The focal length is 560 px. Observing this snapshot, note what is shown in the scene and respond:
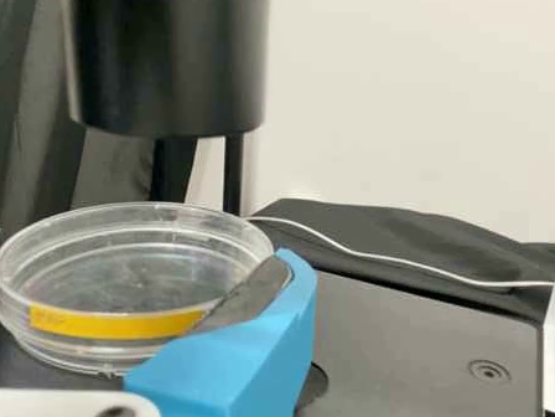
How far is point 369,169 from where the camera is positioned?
85.7cm

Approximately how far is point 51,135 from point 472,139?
58.3cm

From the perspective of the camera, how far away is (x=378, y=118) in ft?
2.663

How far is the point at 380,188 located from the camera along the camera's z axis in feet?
2.831

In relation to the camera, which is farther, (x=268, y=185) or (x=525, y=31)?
(x=268, y=185)

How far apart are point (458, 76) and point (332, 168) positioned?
238 millimetres

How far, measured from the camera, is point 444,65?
2.442ft

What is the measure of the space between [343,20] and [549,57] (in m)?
0.273

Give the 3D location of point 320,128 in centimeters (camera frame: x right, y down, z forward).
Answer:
(6.6, -12.3, 85.9)

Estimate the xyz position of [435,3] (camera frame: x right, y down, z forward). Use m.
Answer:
(0.206, -0.267, 0.731)

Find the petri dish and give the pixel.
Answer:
[136, 277]

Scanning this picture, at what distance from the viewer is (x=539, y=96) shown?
2.315 feet

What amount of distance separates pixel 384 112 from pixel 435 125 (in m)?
0.075

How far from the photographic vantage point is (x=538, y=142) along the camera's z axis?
2.384 feet

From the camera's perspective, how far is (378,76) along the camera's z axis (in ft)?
2.581

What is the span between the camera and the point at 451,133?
77.2 centimetres

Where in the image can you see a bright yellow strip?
[119, 323]
